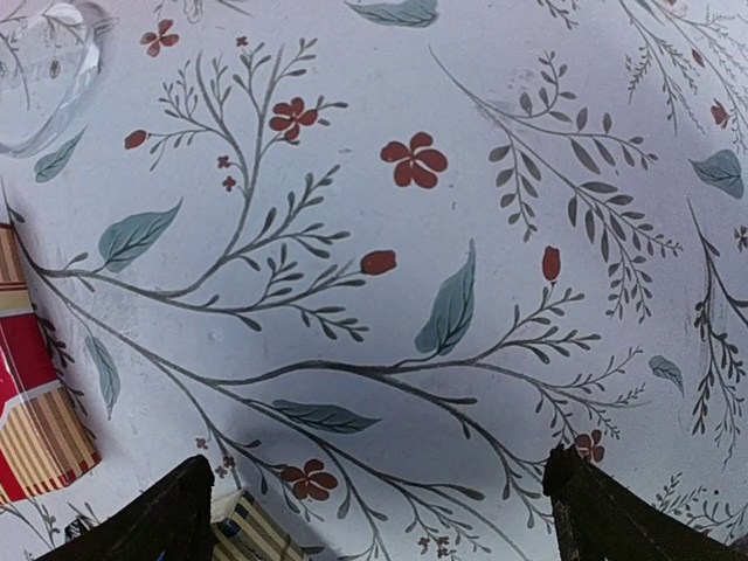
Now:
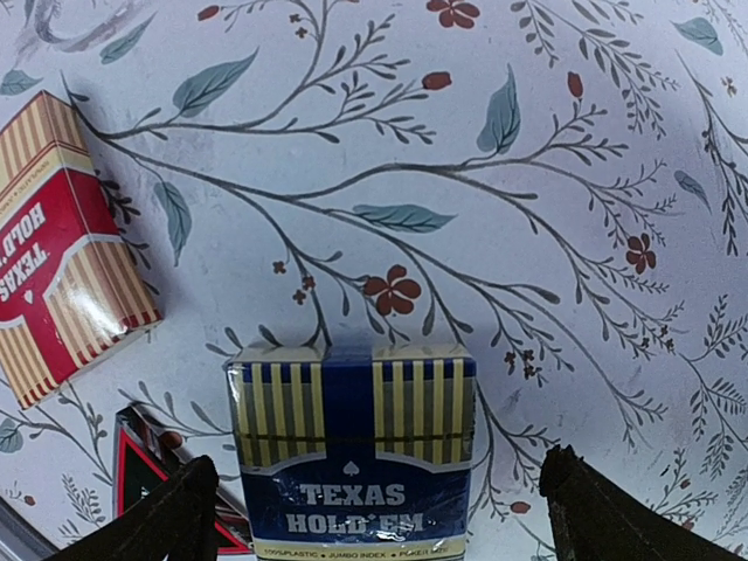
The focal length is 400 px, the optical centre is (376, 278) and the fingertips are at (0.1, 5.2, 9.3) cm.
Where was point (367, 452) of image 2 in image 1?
out of view
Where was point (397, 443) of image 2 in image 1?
out of view
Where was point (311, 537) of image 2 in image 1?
out of view
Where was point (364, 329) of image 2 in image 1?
[281, 507]
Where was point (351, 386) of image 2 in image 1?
out of view
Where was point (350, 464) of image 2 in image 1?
out of view
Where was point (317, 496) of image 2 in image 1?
out of view
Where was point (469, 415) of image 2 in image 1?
out of view
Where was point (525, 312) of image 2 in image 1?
[444, 507]
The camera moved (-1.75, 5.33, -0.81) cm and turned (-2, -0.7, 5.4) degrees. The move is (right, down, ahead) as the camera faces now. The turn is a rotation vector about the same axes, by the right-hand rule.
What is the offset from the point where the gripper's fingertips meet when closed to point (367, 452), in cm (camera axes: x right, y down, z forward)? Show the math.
Match in image 1: out of view, so can't triangulate
Depth ≈ 9.7 cm
Right of the camera ≈ -0.2 cm
Down from the camera ≈ 4.5 cm
From the fingertips = (right, down, depth) - fingertips = (-0.2, 4.5, 9.7) - (0.1, 5.2, 9.3) = (-0.3, -0.7, 0.4) cm
Would closing now pinch that exact spot? maybe
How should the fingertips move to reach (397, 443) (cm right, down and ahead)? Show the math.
Match in image 1: out of view, so can't triangulate
Depth ≈ 9.7 cm
Right of the camera ≈ 0.6 cm
Down from the camera ≈ 4.3 cm
From the fingertips = (right, down, depth) - fingertips = (0.6, 4.3, 9.7) - (0.1, 5.2, 9.3) = (0.5, -0.9, 0.4) cm
Would closing now pinch that exact spot? maybe
